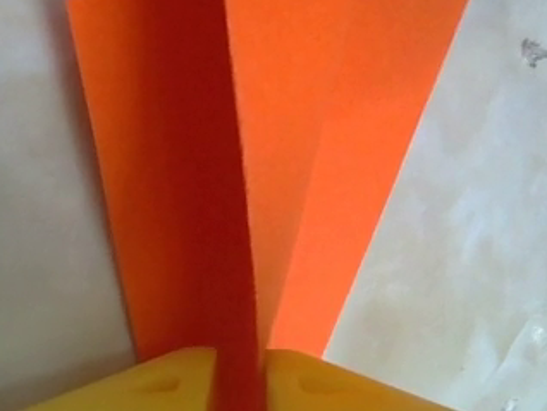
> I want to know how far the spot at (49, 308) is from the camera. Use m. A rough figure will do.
0.08
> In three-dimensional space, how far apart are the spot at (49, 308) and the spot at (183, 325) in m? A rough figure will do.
0.02
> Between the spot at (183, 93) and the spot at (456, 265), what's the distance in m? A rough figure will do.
0.08
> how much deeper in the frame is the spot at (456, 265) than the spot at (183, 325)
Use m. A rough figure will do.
0.05
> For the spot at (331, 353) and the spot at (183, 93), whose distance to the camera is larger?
spot at (331, 353)
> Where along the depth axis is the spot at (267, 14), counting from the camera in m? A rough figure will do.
0.07
